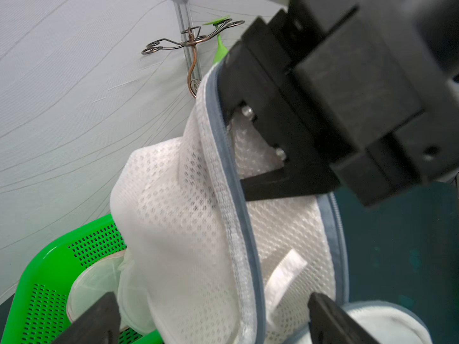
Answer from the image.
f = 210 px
**Please give the horizontal and the vertical move that line up the jaws with the green basket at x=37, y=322. Tell me briefly.**
Move 278 mm to the left and 244 mm down.

**How far forward must the end effector still travel before its fingertips draw even with the green basket? Tell me briefly.**
Around 145 mm forward.

